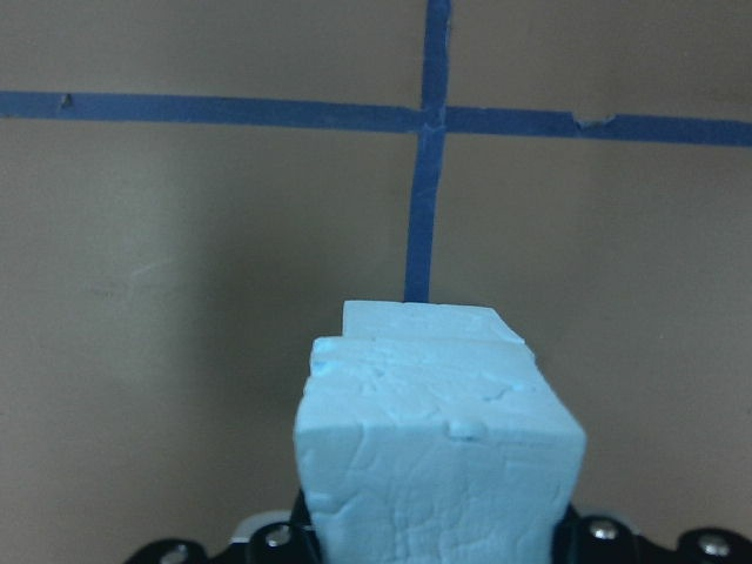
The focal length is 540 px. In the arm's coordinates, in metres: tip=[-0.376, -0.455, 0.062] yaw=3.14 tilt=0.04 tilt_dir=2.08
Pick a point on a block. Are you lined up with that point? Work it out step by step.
Block: pixel (440, 451)
Spot straight below the gripper: (405, 393)
Error right in the image ≈ 0.000 m
Error up in the image ≈ 0.028 m, after correcting for the viewing angle (in raw pixels, the point is below the landing spot)
Image right, in the arm's axes = (cos(yaw), sin(yaw)) = (cos(3.14), sin(3.14)) = (-1.000, 0.002)
Image up, in the arm's axes = (-sin(yaw), cos(yaw)) = (-0.002, -1.000)
Move = error right × image right + error up × image up = 0.000 × (-1.000, 0.002) + 0.028 × (-0.002, -1.000) = (0.000, -0.028) m
Goal = tip + move = (-0.376, -0.455) + (0.000, -0.028) = (-0.376, -0.483) m
Distance to move = √(0.000² + (-0.028)²) = 0.028 m
Lined up (within 0.02 m)? 0.028 ≥ 0.02, so no
